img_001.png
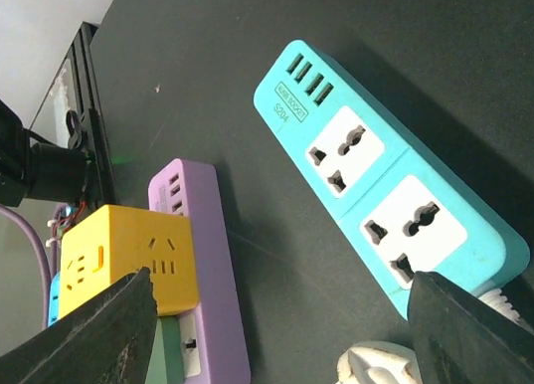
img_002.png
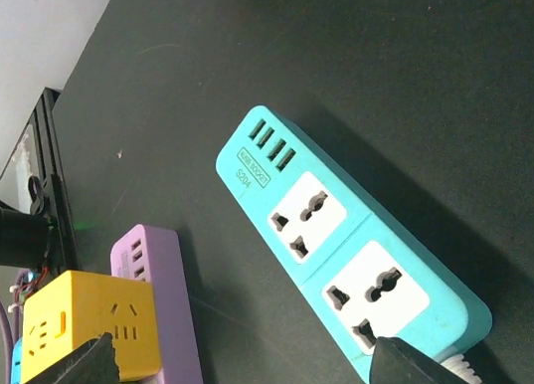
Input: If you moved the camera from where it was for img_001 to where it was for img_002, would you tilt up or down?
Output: up
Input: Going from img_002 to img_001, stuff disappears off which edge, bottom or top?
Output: top
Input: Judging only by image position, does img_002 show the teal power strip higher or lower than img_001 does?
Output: lower
